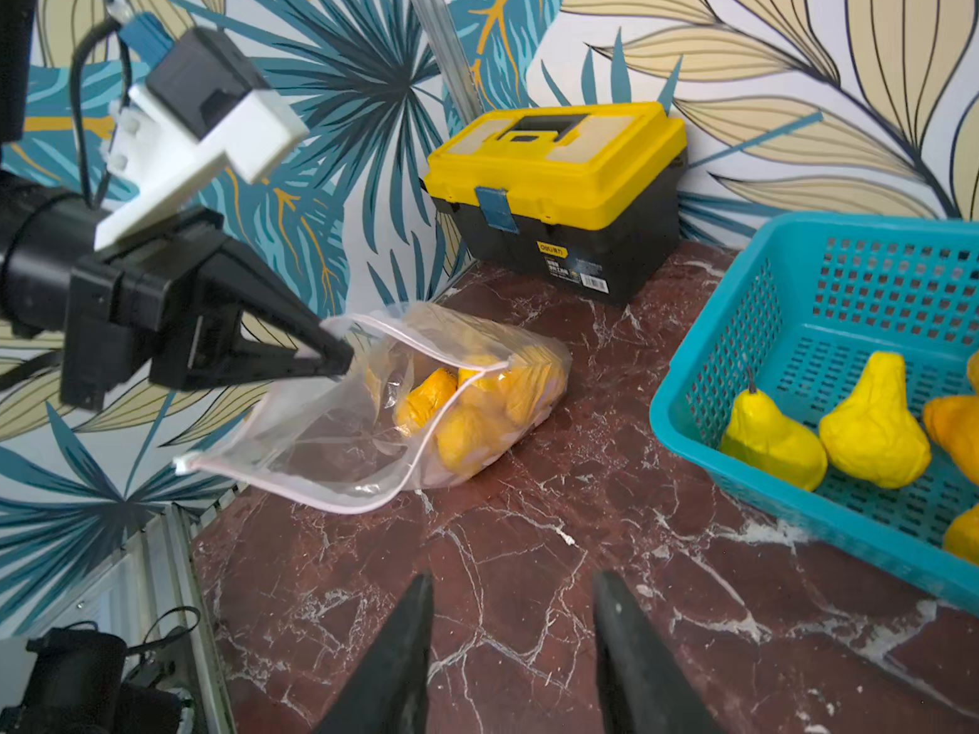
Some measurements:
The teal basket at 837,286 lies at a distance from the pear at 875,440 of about 16.3 cm.
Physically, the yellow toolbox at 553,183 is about 35.3 cm in length.
